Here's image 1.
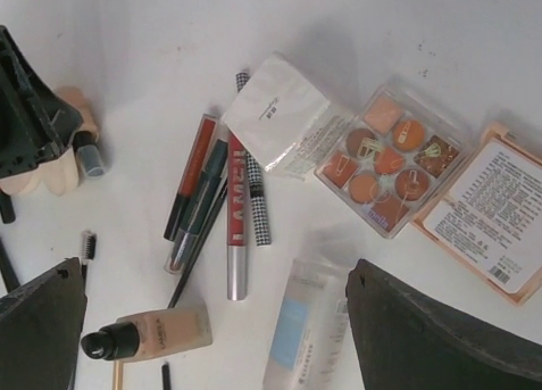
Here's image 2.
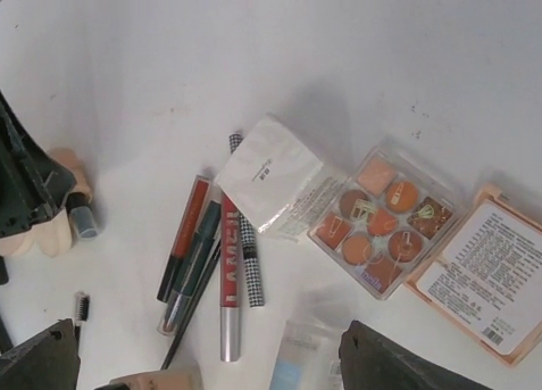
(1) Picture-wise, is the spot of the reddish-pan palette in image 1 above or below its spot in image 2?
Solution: above
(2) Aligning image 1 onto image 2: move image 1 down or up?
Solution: down
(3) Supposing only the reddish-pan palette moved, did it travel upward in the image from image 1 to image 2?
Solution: no
